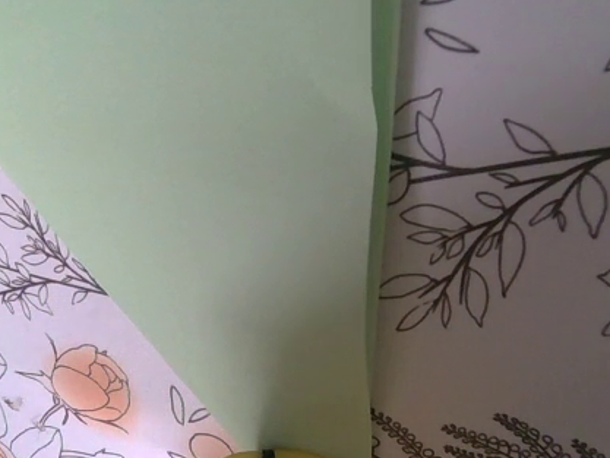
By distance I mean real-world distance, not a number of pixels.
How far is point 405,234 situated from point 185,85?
1.36 inches

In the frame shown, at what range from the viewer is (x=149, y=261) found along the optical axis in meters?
0.087

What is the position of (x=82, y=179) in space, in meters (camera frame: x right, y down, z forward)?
(-0.034, -0.008, 0.086)

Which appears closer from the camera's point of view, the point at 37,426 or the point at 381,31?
the point at 381,31

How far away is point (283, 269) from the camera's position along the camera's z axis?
0.079 meters

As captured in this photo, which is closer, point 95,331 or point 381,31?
point 381,31

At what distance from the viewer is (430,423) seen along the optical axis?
3.10 inches

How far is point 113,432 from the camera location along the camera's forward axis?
10.3cm

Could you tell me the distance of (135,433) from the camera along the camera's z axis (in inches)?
3.98

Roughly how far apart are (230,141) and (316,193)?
1.3 centimetres

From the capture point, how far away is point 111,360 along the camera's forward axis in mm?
97

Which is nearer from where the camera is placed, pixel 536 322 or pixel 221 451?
pixel 536 322

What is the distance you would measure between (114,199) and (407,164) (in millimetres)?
44

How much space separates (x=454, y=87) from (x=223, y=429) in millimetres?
64

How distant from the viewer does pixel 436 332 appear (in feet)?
0.244

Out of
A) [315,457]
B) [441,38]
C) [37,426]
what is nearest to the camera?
[441,38]

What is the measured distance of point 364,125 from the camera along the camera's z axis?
6.9 cm

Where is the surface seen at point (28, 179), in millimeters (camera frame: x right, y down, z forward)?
(-45, -8, 90)

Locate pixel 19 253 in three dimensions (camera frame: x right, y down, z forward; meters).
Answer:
(-0.050, 0.004, 0.097)

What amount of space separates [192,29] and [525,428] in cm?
6.6

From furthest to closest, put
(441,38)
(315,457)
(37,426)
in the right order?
(37,426)
(315,457)
(441,38)

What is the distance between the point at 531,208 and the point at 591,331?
0.016 m

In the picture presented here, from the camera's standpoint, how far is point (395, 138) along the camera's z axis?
0.068m
